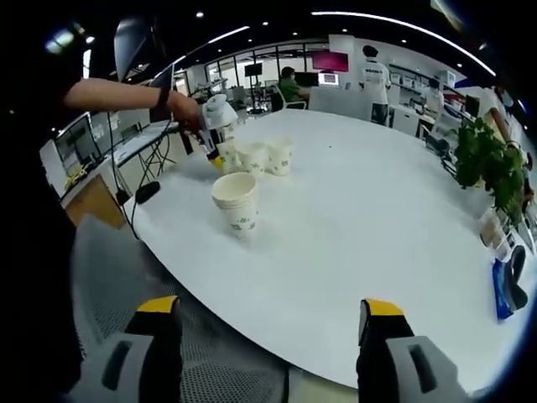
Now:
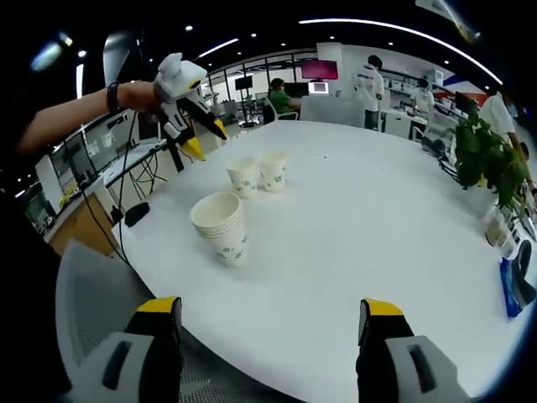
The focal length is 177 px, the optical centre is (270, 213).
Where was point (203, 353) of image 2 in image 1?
[210, 319]
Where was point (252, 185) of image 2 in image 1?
[261, 167]
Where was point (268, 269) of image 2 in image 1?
[273, 243]
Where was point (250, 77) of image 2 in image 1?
[260, 64]
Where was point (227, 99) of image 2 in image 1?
[236, 85]
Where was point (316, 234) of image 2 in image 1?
[318, 215]
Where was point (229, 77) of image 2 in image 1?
[238, 63]
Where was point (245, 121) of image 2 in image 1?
[253, 107]
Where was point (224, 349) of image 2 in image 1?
[230, 315]
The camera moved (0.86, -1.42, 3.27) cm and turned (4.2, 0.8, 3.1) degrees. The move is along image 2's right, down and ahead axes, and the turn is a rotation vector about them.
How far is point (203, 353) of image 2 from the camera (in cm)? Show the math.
Match in image 1: (210, 319)
Lens distortion: too large to triangulate
Estimated depth ≈ 17.3 cm
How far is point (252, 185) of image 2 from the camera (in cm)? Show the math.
Match in image 1: (261, 167)
Lens distortion: small
Corrected for the turn = (261, 167) rotated by (-4.2, -0.8, -3.1) degrees = (257, 181)
Shift in x = 257 - 252 = 5 px, too small to triangulate
Estimated depth ≈ 40.6 cm
